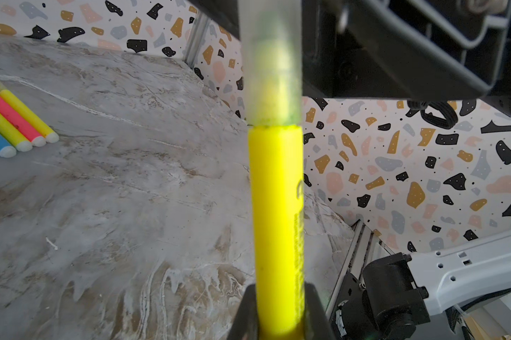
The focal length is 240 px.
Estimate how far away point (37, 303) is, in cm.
22.4
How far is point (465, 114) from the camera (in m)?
0.531
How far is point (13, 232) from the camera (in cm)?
24.8
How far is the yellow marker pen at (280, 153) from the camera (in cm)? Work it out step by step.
True size ~ 1.5 cm
Edge pixels: (249, 155), (302, 153)
Size in the image = sqrt((302 - 249)**2 + (155 - 153)**2) = 53 px
Distance = focal length * true size / size in the image = 240 * 1.5 / 53 = 6.8 cm
